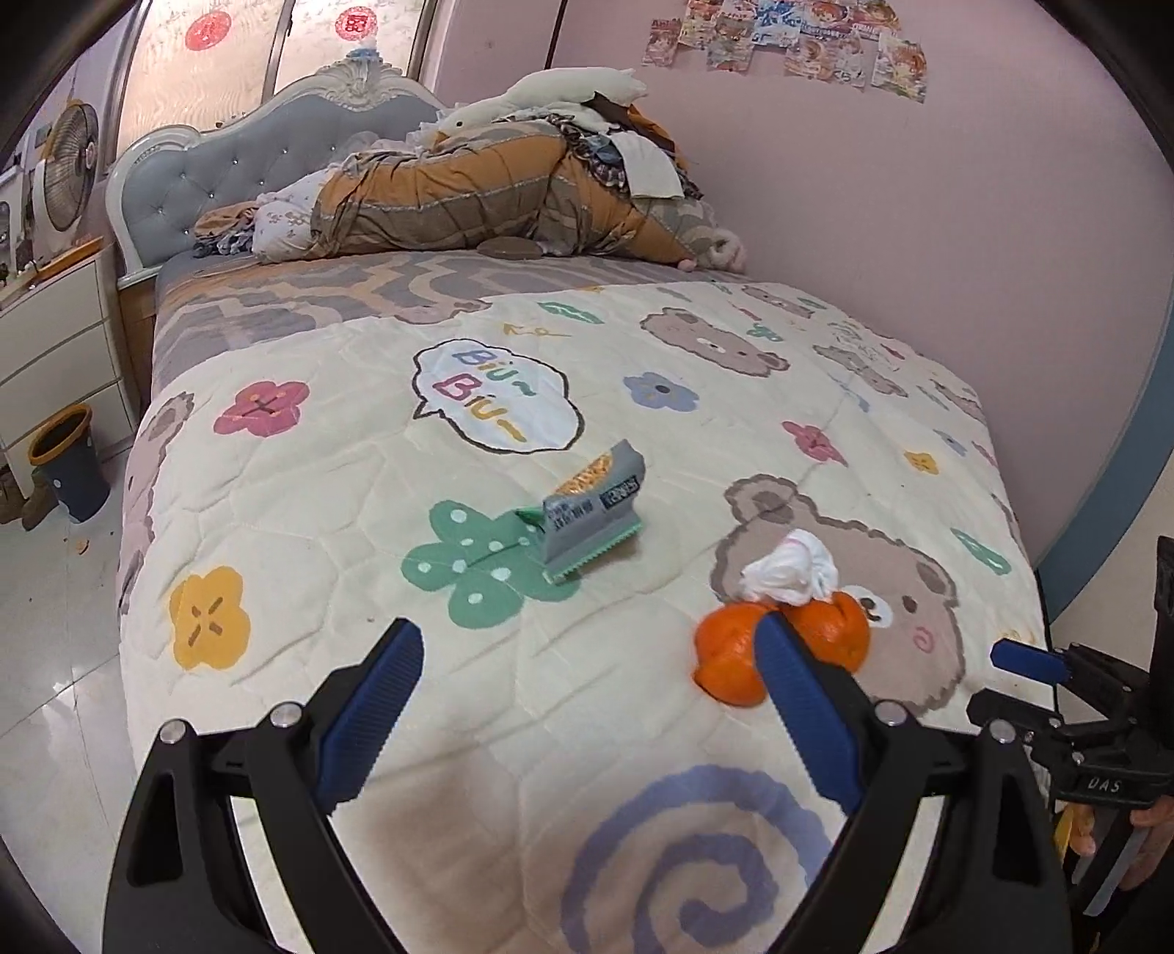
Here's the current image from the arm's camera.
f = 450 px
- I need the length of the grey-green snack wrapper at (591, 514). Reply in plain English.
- The actual length of the grey-green snack wrapper at (591, 514) is close to 72 millimeters.
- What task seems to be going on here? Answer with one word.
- Tidying
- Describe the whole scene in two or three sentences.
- A bed with a grey tufted headboard is covered by a cream quilt printed with bears and flowers, with bedding and clothes piled near the head. A grey and green wrapper, two orange fruits and a crumpled white tissue sit on the quilt in front of a black and blue gripper, and a second gripper is held at the right. A fan, white drawers and a dark bin are on the left, and colourful wrappers or pictures are stuck to the pink wall.
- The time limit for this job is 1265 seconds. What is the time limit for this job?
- 1265 seconds
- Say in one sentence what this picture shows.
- A gripper with blue pads reaches over a bed where a snack wrapper, two orange fruits and a crumpled white tissue lie on a cartoon-patterned cover.
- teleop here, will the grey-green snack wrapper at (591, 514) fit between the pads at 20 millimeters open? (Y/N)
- N
